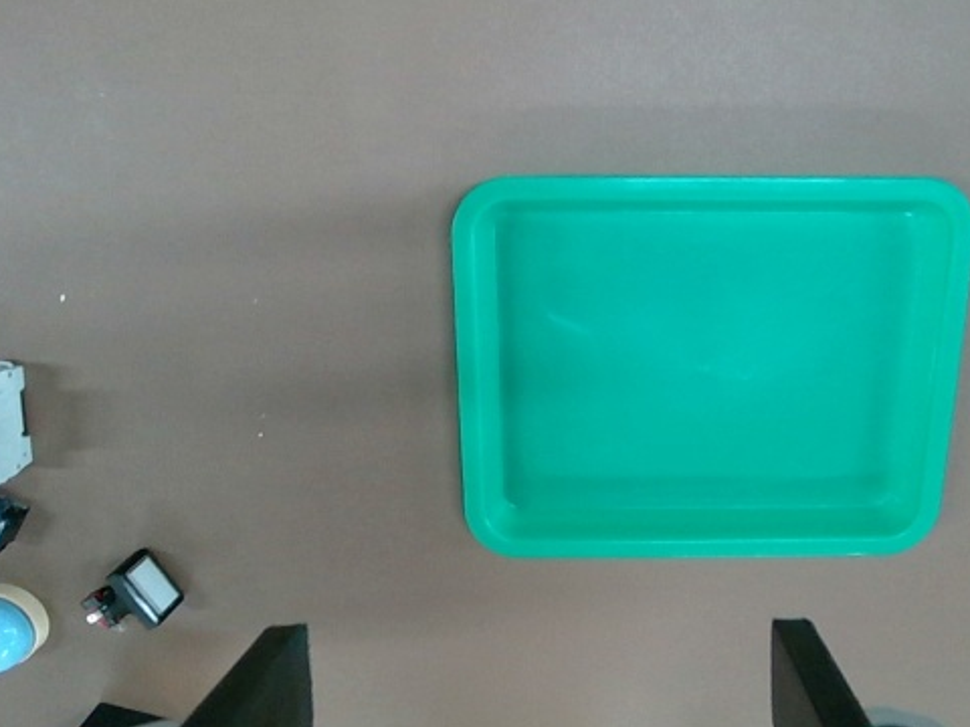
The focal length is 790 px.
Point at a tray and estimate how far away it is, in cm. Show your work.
Location: (706, 366)
Edge pixels: (459, 367), (956, 367)
Apparent span = 956 - 459 = 497 px
Actual span ≈ 33.3 cm
Distance = focal length * actual span / apparent span = 790 * 33.3 / 497 = 52.9 cm
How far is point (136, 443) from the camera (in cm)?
55.7
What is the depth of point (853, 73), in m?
0.491
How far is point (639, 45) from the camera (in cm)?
48.6
